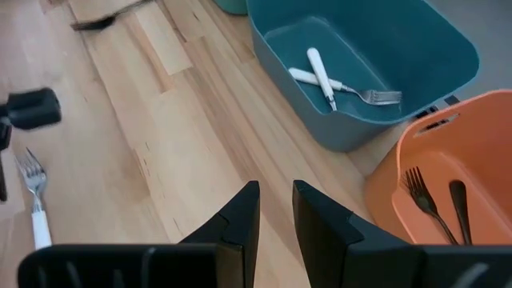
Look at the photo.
Suppose the robot is aiming for the silver fork at 29,165 but is positioned above the black fork at 414,183 by mistake. To fix this, should it move right or left? -> left
Which word, left or right, makes 'the silver fork at 29,165 is not to the ___ of the gripper' false from the camera's view? -> left
Is the blue bin at 390,45 closest to the right or left edge of the photo? -> right
To slide the blue bin at 390,45 toward the centre of the photo, which side of it should I push, right or left? -> right
